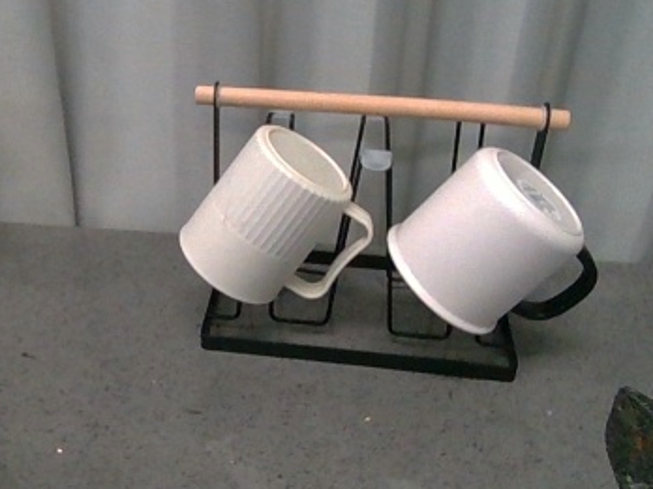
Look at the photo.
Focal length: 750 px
[request] How far does the camera sit from pixel 179,207? No need to be exact. Spell it out.
[reply] sixty-seven centimetres
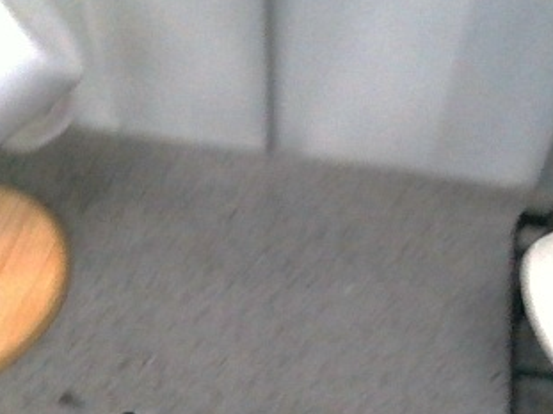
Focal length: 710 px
[request] How far does the camera sit from pixel 93,375? No need to be exact. Spell it out.
[reply] thirty-four centimetres
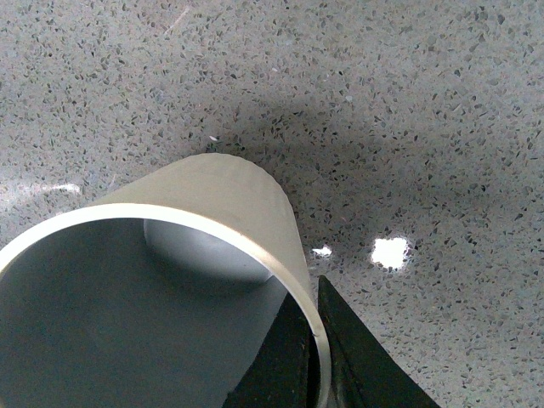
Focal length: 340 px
[request] How far does the camera sit from pixel 95,82? No need to be exact. Spell it out.
[reply] seventeen centimetres
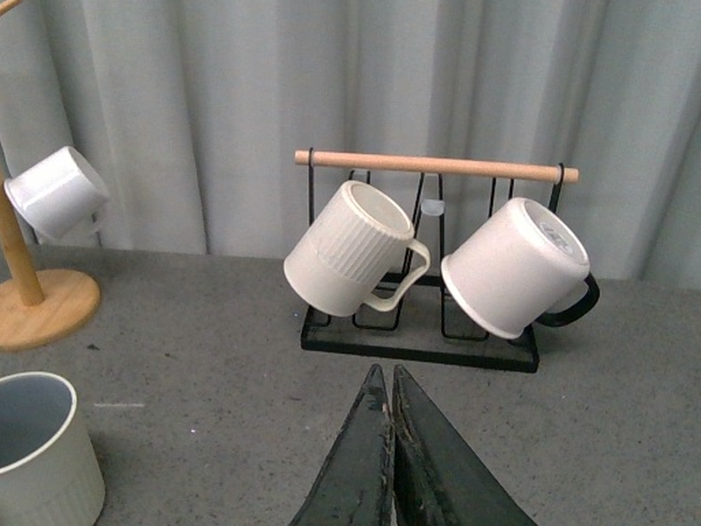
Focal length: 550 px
[request] How far does the camera sit from pixel 577,7? No need to be exact. Spell it out.
[reply] fifty-two centimetres
